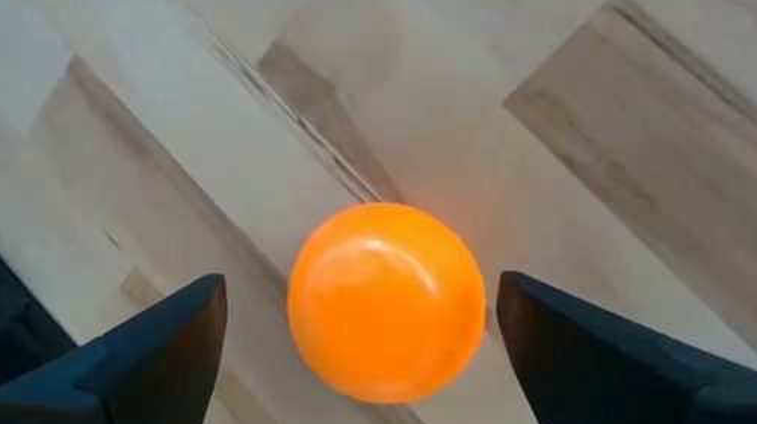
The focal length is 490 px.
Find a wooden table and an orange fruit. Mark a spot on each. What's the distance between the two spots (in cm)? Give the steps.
Wooden table: at (674, 135), depth ≈ 13.3 cm
Orange fruit: at (387, 299), depth ≈ 10.7 cm
Gap in the image plane ≈ 9.2 cm
Depth gap = 13.3 − 10.7 = 2.6 cm
Total distance = √(gap in the image plane² + depth gap²) = √(9.2² + 2.6²) = 9.6 cm
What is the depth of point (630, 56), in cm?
13.1
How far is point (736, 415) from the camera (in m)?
0.053
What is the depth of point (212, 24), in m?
0.163
